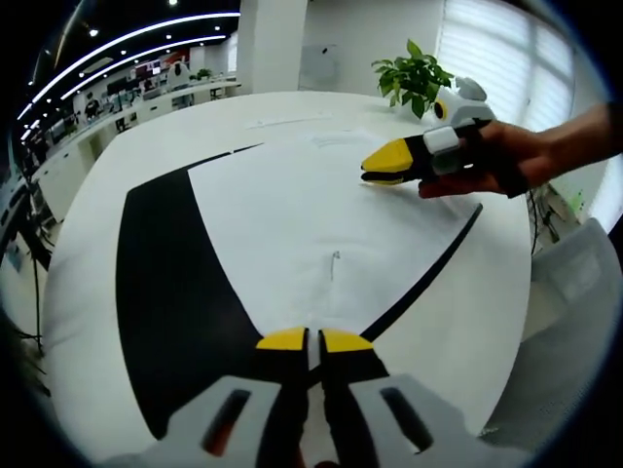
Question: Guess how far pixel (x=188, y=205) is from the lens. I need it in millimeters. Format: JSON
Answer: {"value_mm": 200}

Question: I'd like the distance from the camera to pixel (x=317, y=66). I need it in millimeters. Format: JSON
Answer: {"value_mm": 2543}

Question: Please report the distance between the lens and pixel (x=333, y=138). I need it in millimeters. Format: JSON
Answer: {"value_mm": 348}

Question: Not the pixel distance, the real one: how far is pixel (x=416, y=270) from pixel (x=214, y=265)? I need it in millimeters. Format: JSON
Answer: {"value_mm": 169}

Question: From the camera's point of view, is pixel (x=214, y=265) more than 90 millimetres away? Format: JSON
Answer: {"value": true}

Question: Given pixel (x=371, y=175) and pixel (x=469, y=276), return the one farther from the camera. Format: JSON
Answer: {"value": "pixel (x=371, y=175)"}

